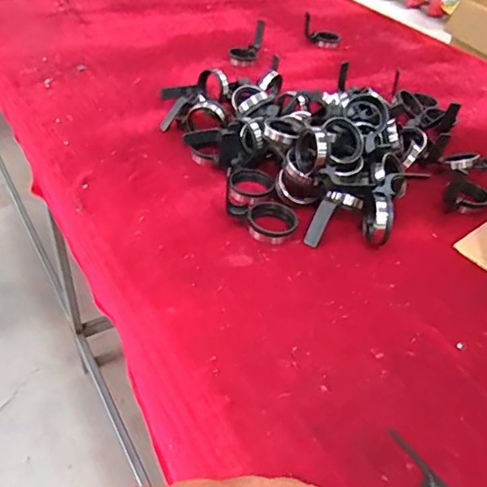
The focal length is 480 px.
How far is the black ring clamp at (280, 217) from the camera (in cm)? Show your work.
Edge pixels: (247, 222), (298, 222)
Real size ≈ 7.1 cm
Size in pixels = 298 − 247 = 51 px
Distance from the camera = focal length × real size ÷ size in pixels = 480 × 7.1 ÷ 51 = 66.8 cm
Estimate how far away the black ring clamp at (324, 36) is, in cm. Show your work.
Edge pixels: (304, 17), (339, 43)
Real size ≈ 11.6 cm
Size in pixels = √((339 − 304)² + (43 − 17)²) = 44 px
Distance from the camera = focal length × real size ÷ size in pixels = 480 × 11.6 ÷ 44 = 126.5 cm
